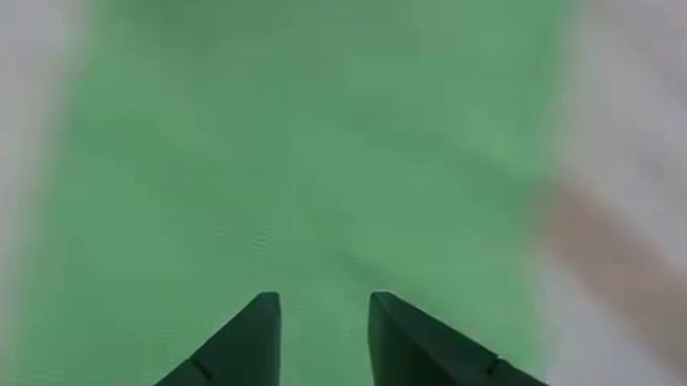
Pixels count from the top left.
Q: Where along the depth axis is point (38, 17), counting from the camera (millimetres)?
A: 207mm
Q: distance camera point (442, 385)
Report lengths in millimetres.
A: 71mm
Q: Find the depth of point (103, 308). Report lengths in millimetres.
A: 185mm
Q: What's the camera depth reading for point (493, 44) (millimetres)?
A: 254mm
Q: depth of point (205, 28)
Report lengths in millimetres.
A: 222mm
